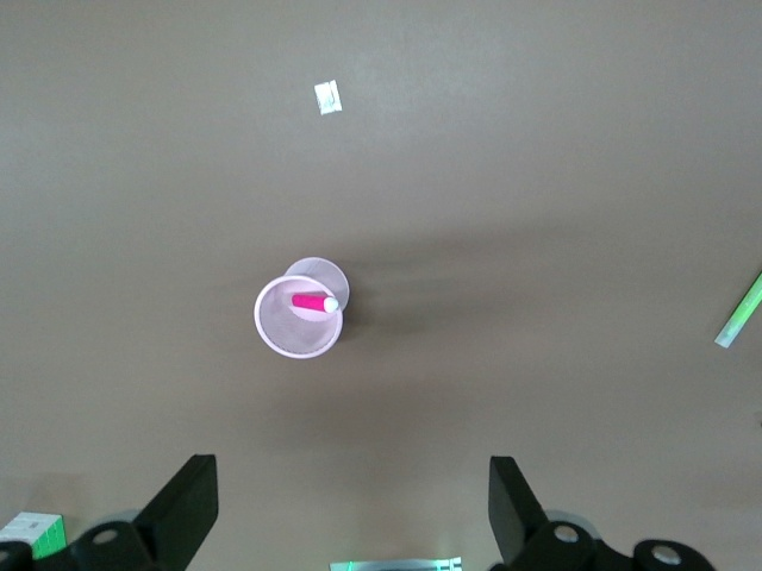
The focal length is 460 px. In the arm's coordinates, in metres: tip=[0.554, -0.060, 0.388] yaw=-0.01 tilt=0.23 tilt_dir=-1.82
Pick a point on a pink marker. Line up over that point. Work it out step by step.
Pink marker: at (318, 302)
Where the gripper would land: (394, 238)
Offset right in the image ≈ -0.077 m
Offset up in the image ≈ -0.049 m
Image right, in the arm's axes = (cos(yaw), sin(yaw)) = (cos(-0.01), sin(-0.01)) = (1.000, -0.010)
Image up, in the arm's axes = (-sin(yaw), cos(yaw)) = (0.010, 1.000)
Move = offset right × image right + offset up × image up = -0.077 × (1.000, -0.010) + (-0.049) × (0.010, 1.000) = (-0.077, -0.048) m
Goal = tip + move = (0.554, -0.060) + (-0.077, -0.048) = (0.477, -0.108) m
Distance to move = √((-0.077)² + (-0.048)²) = 0.091 m
Lined up already (within 0.02 m)? 0.091 ≥ 0.02, so no
